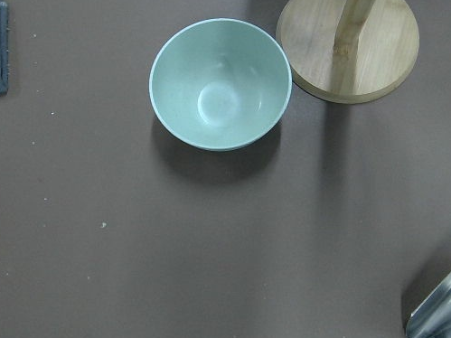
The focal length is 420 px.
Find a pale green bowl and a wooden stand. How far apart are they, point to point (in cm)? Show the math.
Pale green bowl: pixel (220, 79), depth ≈ 43.7 cm
Wooden stand: pixel (347, 32), depth ≈ 41.8 cm
Gap across the image ≈ 13.4 cm
Depth gap = 43.7 − 41.8 = 1.9 cm
Straight-line distance = √(gap across the image² + depth gap²) = √(13.4² + 1.9²) = 13.5 cm
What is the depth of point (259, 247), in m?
0.403
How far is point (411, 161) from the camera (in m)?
0.415
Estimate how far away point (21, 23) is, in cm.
48.7
